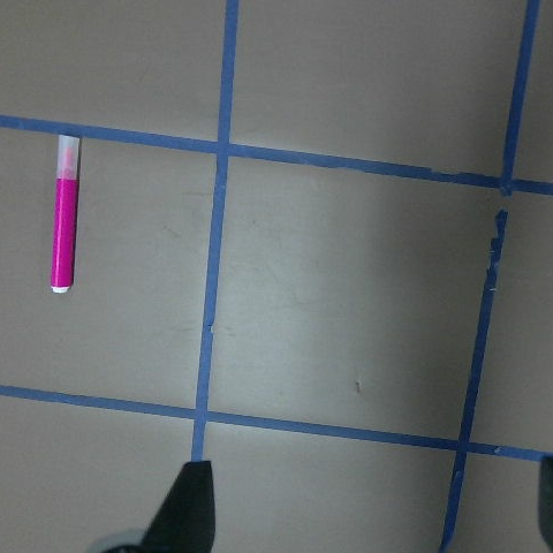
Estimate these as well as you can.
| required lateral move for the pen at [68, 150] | Left. |
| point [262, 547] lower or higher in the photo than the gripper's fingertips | Lower. |
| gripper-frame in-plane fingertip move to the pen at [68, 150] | 23.6 centimeters to the left and 13.2 centimeters up. |
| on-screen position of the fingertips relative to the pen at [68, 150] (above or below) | Below. |
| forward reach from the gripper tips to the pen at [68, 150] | 30.4 centimeters. |
